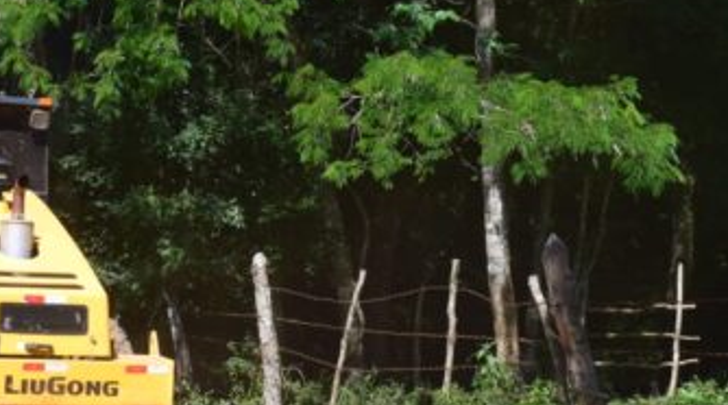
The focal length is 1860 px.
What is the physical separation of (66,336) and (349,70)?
333 inches

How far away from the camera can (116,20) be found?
16559 millimetres

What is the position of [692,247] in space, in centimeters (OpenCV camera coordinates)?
(443, 60, 2549)

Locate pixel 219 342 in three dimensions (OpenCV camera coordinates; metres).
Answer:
(-1.62, 1.57, 20.82)

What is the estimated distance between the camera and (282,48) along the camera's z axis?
17.0 meters

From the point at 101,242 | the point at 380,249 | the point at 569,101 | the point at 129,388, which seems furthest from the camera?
the point at 380,249

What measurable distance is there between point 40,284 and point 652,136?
6.70 metres

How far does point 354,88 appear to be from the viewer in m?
17.2

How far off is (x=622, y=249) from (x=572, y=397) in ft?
49.9

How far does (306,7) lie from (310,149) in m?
2.93

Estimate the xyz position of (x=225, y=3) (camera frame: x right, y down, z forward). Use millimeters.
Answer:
(-1202, -1734, 16077)

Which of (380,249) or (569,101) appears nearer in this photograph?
(569,101)

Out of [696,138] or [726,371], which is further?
[726,371]

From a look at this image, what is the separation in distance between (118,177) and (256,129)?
1.62 meters

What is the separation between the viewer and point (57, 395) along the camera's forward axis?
36.9ft

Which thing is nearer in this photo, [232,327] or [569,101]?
[569,101]

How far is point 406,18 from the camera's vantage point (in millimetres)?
19043

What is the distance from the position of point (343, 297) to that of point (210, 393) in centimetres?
281

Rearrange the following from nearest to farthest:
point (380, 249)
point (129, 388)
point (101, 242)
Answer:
point (129, 388) → point (101, 242) → point (380, 249)

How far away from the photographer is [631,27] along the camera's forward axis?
20887 mm

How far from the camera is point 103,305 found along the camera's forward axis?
1178cm

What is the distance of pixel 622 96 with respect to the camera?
17.1m

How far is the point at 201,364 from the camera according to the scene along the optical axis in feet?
68.5
